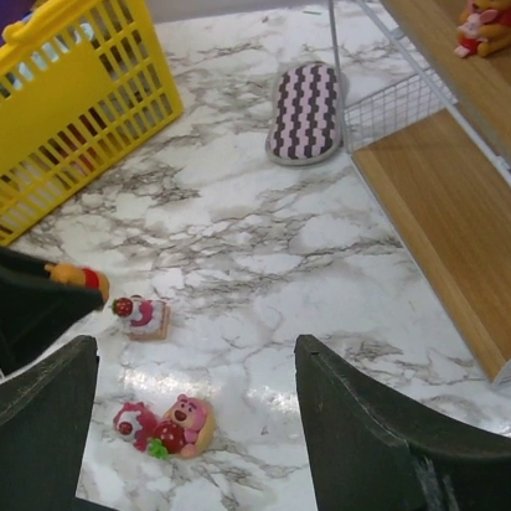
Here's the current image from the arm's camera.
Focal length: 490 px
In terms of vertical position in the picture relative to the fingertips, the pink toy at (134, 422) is further down.
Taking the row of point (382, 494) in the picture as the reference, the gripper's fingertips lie above it.
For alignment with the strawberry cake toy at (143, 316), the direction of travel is left.
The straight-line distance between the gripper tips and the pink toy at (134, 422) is 35.0 centimeters.
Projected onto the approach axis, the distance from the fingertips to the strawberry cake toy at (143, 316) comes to 23.3 centimeters.
